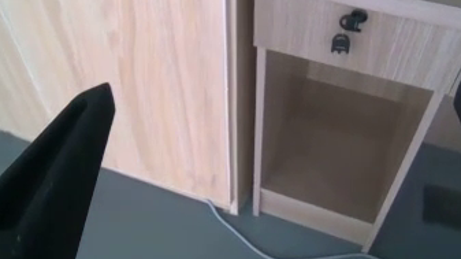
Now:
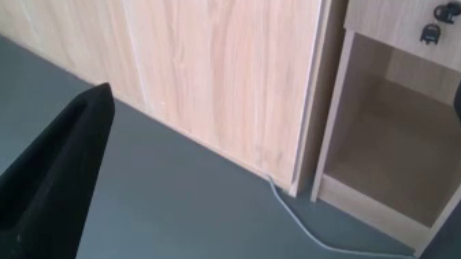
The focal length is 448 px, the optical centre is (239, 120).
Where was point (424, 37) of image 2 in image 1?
[335, 47]
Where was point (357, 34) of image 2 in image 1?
[269, 51]
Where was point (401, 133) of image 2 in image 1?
[331, 132]
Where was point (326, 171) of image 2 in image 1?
[263, 186]
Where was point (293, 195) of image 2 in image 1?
[235, 213]
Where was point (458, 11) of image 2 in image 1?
[364, 18]
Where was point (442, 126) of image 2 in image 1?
[369, 119]
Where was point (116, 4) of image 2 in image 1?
[9, 47]
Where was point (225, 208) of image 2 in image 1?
[166, 241]
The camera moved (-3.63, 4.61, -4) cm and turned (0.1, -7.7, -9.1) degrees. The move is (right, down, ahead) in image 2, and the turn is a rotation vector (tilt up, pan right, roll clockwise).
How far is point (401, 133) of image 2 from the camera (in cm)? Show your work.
Match in image 1: (331, 132)
Lens distortion: small
With the camera's turn undone = (331, 132) rotated by (-0.1, 7.7, 9.1) degrees = (392, 153)
Disparity in y = 153 - 133 = 20 px
Pixels from centre = 153 - 120 = 33 px
Depth = (focal length × move down - pixels from centre × move ahead) / disparity = (448 × 4.61 - 33 × (-4)) / 20 = (2065.28 - (-132)) / 20 = 2197.28 / 20 = 109.9 cm
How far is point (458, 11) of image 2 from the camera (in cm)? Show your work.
Match in image 1: (364, 18)
Lens distortion: small
With the camera's turn undone = (364, 18) rotated by (-0.1, 7.7, 9.1) degrees = (447, 41)
Disparity in y = 41 - 11 = 30 px
Pixels from centre = 41 - 120 = -79 px
Depth = (focal length × move down - pixels from centre × move ahead) / disparity = (448 × 4.61 - (-79) × (-4)) / 30 = (2065.28 - 316) / 30 = 1749.28 / 30 = 58.3 cm
